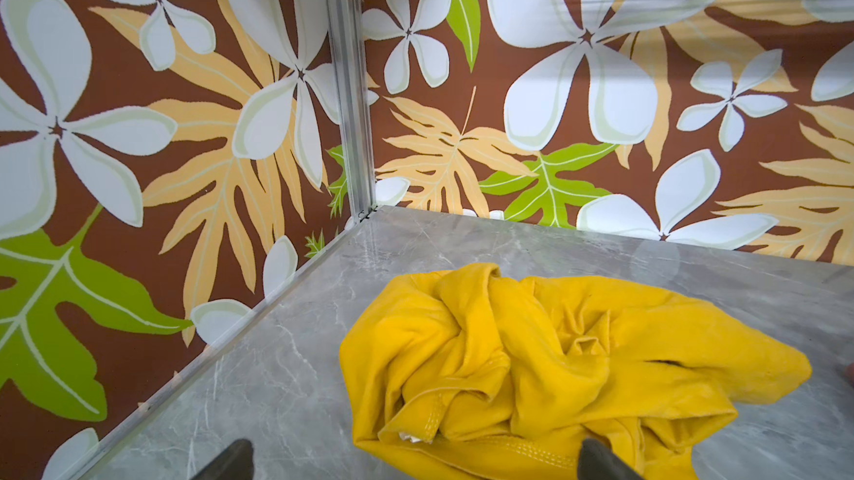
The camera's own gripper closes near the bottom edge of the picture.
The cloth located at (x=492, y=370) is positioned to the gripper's right.
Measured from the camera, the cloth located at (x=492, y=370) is 17.2 centimeters away.
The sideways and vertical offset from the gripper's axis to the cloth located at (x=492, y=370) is 4.2 centimeters to the right and 3.1 centimeters down.
